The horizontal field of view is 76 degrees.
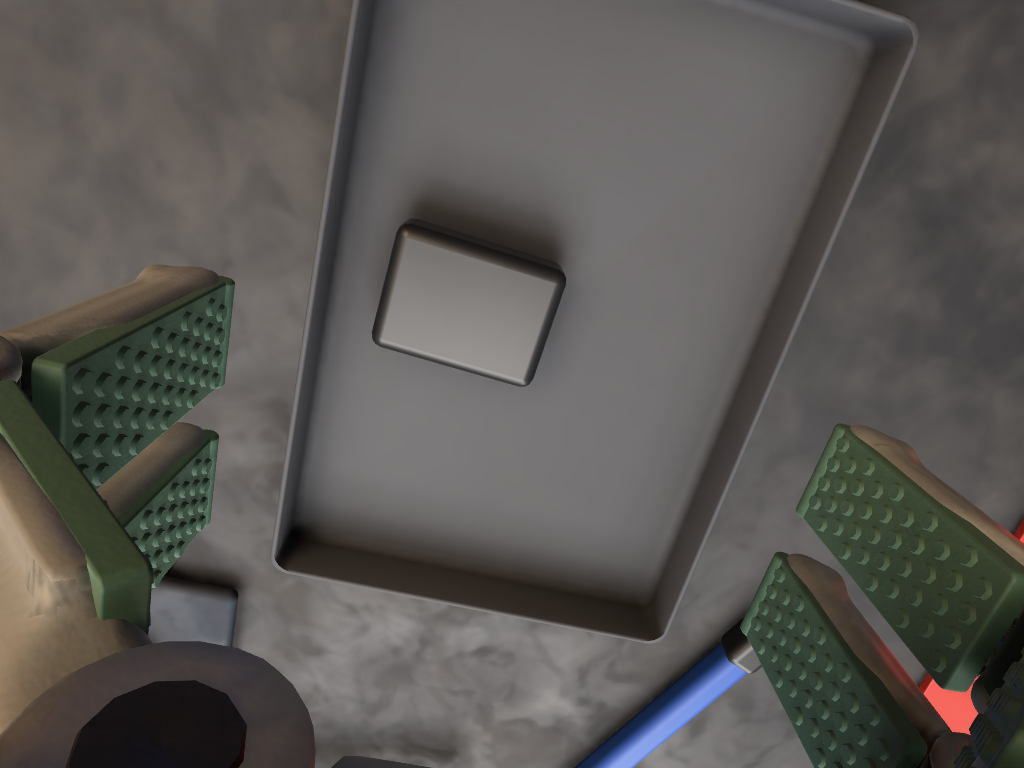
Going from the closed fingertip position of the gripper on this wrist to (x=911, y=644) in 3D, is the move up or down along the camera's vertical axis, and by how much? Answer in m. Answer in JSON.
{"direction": "down", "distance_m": 0.021}

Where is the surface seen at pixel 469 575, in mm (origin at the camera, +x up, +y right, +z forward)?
(-111, -25, 379)

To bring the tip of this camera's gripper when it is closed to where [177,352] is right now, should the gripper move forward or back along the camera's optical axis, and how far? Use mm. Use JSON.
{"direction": "back", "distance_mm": 30}

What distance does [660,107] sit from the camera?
29.7cm

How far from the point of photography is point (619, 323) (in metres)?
0.33

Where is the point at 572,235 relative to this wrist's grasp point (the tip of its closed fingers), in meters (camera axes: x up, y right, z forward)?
(0.089, 0.028, 0.188)

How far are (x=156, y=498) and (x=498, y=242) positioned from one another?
23.6 centimetres

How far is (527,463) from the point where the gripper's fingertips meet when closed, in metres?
0.23

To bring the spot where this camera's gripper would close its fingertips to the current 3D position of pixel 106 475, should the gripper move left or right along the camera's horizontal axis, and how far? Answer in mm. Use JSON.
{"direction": "left", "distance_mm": 53}

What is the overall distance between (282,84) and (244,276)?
0.300ft

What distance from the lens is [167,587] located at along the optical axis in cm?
37.3

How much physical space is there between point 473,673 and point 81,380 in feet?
1.28

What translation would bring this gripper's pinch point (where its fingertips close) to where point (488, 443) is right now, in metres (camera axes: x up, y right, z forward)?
(-0.015, -0.014, 0.228)

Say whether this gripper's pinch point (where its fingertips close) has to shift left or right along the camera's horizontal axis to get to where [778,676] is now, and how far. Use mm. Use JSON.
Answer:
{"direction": "right", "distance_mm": 50}

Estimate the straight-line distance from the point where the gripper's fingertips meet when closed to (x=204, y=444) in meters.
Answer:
0.06

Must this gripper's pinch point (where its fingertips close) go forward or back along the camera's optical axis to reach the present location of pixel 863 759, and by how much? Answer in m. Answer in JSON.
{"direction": "back", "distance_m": 0.028}

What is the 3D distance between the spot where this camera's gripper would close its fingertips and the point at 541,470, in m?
0.24

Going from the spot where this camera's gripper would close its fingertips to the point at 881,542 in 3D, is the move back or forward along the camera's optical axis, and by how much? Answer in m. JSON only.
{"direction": "back", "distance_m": 0.021}

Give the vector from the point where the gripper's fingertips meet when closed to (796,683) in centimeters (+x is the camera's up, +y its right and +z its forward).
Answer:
(-3.8, 5.1, -0.8)

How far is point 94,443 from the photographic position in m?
0.08
